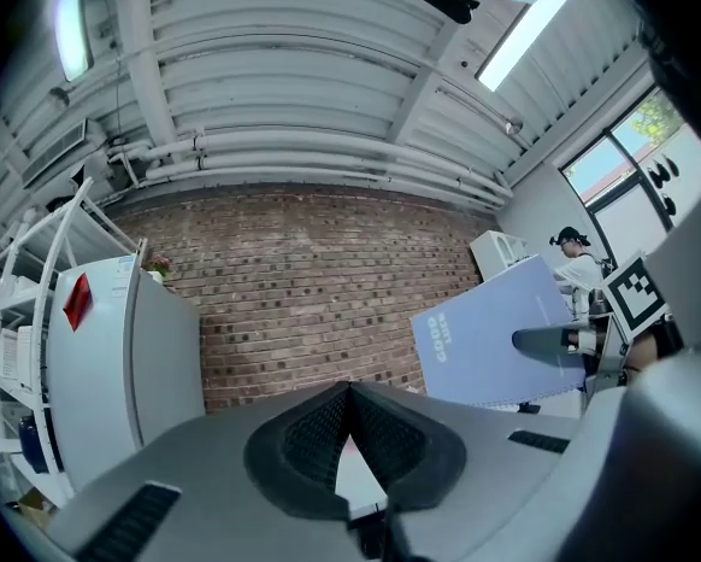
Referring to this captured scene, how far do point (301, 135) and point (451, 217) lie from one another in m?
1.656

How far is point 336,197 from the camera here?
1.455 meters

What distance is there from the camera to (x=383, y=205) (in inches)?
61.64

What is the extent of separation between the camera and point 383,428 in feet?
0.216

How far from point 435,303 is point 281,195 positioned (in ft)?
4.799

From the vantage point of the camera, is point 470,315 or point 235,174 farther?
point 235,174

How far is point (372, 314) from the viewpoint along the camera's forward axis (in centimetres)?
115.5

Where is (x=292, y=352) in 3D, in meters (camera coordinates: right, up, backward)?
(-0.327, -0.397, -0.942)

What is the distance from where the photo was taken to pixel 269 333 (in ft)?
3.105

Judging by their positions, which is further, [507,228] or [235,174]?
[507,228]

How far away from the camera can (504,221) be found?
6.844ft

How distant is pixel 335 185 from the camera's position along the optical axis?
150.9 cm

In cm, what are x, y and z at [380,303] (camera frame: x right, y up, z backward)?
(19.7, -14.9, -119.6)

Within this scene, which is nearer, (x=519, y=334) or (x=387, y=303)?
(x=519, y=334)

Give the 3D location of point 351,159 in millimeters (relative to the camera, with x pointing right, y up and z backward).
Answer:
(3, 942, -1278)

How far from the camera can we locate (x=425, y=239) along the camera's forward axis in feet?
5.094

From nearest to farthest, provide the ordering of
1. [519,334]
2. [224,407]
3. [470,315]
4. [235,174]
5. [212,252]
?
[519,334], [470,315], [224,407], [212,252], [235,174]

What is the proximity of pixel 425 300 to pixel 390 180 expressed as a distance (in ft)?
3.591

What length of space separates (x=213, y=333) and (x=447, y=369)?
111.5 centimetres

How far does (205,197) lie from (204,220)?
0.798 feet

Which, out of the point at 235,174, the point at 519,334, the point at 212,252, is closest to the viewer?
the point at 519,334

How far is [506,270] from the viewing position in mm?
207

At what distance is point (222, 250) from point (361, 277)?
37.31 inches
